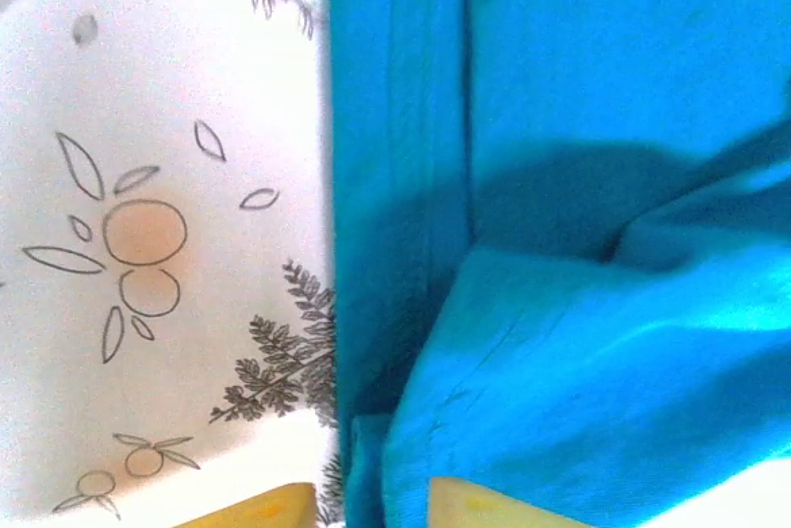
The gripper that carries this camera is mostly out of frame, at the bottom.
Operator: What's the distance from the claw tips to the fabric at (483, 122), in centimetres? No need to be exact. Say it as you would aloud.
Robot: seven centimetres
